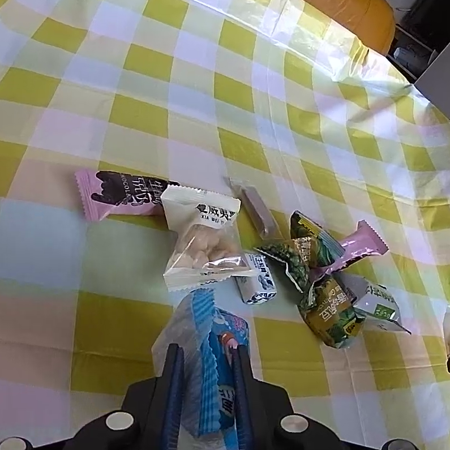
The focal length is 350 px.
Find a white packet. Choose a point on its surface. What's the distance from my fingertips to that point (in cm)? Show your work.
Where the fingertips would meet: pixel (207, 361), depth ≈ 13.1 cm
White packet: pixel (208, 252), depth ≈ 21.2 cm
Forward = object depth - fingertip depth = 21.2 - 13.1 = 8.1 cm
Right of the fingertips ≈ 0.0 cm
Down from the fingertips ≈ -4.5 cm
Straight-line distance = √(forward² + right² + down²) = √(8.1² + 0.0² + (-4.5)²) = 9.3 cm
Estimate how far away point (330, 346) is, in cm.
24.0
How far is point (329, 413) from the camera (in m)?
0.215
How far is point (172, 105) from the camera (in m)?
0.336
